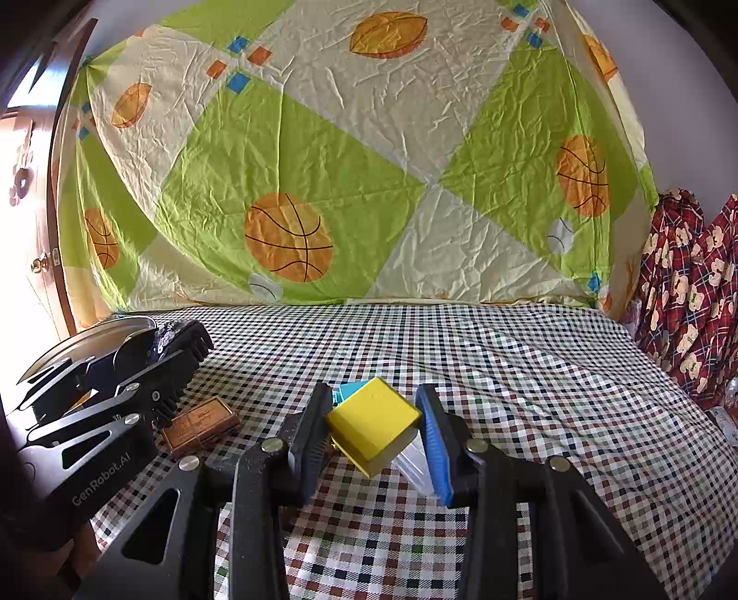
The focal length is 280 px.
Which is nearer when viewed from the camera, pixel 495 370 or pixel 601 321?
pixel 495 370

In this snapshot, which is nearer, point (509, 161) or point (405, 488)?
point (405, 488)

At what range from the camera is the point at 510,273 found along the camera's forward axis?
0.451 metres

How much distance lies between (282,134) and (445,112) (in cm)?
26.4

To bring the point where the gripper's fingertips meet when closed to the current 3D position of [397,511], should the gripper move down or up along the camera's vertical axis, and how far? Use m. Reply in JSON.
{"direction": "down", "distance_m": 0.090}

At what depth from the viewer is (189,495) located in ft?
0.166

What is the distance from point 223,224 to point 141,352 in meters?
0.367

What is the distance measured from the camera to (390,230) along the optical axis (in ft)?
1.432

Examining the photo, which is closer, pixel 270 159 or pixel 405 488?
pixel 405 488

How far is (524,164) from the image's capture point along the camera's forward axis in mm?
377

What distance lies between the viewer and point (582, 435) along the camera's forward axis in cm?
18.7

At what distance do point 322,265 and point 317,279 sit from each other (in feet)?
0.093

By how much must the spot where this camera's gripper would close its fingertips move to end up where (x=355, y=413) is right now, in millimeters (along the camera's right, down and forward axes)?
(-7, -1, -28)

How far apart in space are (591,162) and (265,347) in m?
0.644

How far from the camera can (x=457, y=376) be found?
29.9 centimetres

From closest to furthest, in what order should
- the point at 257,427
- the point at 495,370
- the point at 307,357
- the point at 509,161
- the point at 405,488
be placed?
the point at 405,488, the point at 257,427, the point at 495,370, the point at 307,357, the point at 509,161

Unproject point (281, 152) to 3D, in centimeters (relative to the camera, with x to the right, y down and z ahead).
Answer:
(-14.7, -26.6, 38.3)

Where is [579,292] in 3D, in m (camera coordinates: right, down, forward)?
(0.398, -0.048, 0.437)

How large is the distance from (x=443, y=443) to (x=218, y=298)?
1.825 ft

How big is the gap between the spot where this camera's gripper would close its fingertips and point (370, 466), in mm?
42

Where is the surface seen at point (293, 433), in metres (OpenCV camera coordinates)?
(-0.026, 0.037, 0.084)

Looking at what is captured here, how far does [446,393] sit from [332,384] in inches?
4.65

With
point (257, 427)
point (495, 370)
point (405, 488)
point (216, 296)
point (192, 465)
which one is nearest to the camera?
point (192, 465)

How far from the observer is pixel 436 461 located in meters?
0.080

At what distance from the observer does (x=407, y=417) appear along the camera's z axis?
0.099 metres

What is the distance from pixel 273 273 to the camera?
1.556 feet

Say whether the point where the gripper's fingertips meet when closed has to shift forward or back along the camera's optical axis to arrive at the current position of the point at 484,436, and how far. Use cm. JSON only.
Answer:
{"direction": "forward", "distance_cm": 8.4}
